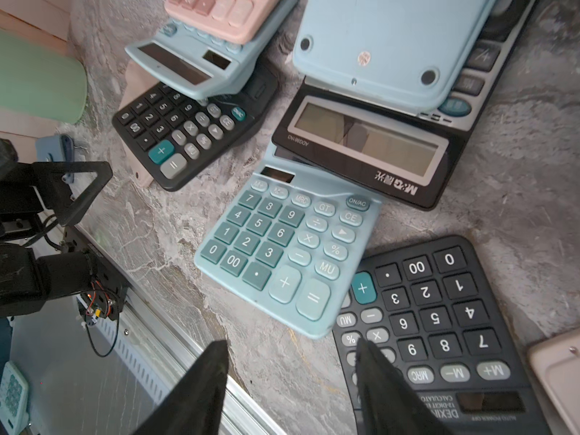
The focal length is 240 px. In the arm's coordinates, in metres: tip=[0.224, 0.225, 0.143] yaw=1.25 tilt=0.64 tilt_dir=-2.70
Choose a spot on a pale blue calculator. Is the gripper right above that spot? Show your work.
Pale blue calculator: pixel (282, 249)
Going straight down, the gripper lands at: (342, 300)
Error right in the picture ≈ -0.046 m
Error up in the picture ≈ 0.025 m
Picture right, in the arm's axes = (cos(yaw), sin(yaw)) = (cos(1.25), sin(1.25)) = (0.315, 0.949)
Picture up, in the arm's axes = (-sin(yaw), cos(yaw)) = (-0.949, 0.315)
Move = error right * picture right + error up * picture up = -0.046 * (0.315, 0.949) + 0.025 * (-0.949, 0.315) = (-0.038, -0.036) m
New position = tip + move = (0.224, 0.225) + (-0.038, -0.036) = (0.186, 0.189) m
Distance to move = sqrt((-0.038)^2 + (-0.036)^2) = 0.052 m
Lined up (within 0.02 m)? 0.052 >= 0.02, so no
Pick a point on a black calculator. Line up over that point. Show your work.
Black calculator: pixel (419, 305)
Going straight down, the gripper lands at: (342, 300)
Error right in the picture ≈ 0.044 m
Error up in the picture ≈ -0.014 m
Picture right, in the arm's axes = (cos(yaw), sin(yaw)) = (cos(1.25), sin(1.25)) = (0.315, 0.949)
Picture up, in the arm's axes = (-sin(yaw), cos(yaw)) = (-0.949, 0.315)
Move = error right * picture right + error up * picture up = 0.044 * (0.315, 0.949) + (-0.014) * (-0.949, 0.315) = (0.027, 0.037) m
New position = tip + move = (0.224, 0.225) + (0.027, 0.037) = (0.251, 0.262) m
Distance to move = sqrt(0.027^2 + 0.037^2) = 0.046 m
Lined up to begin with (within 0.02 m)? 0.046 >= 0.02, so no
